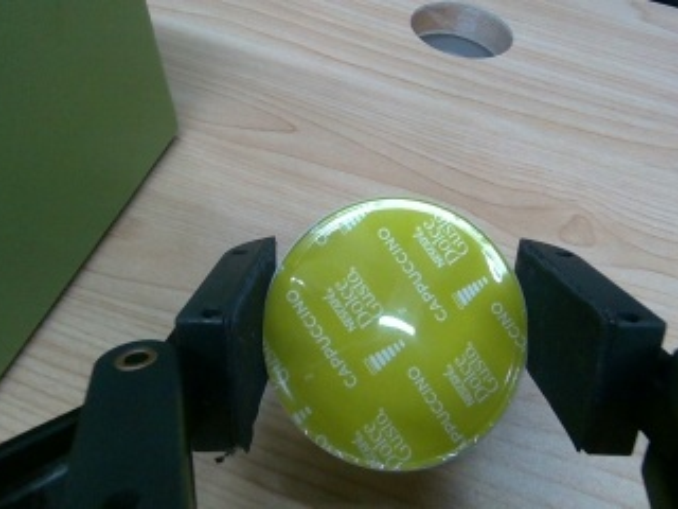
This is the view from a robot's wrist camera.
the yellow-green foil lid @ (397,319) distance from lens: 3.0 in.
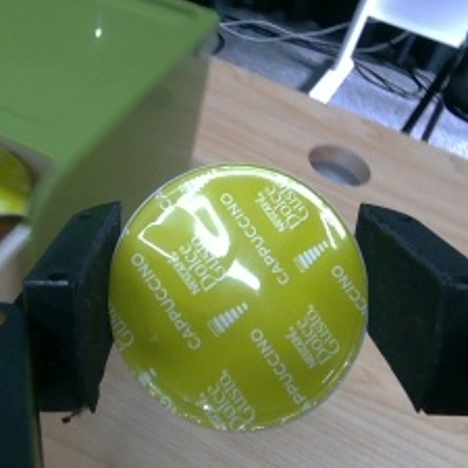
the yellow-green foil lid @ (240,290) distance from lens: 3.0 in.
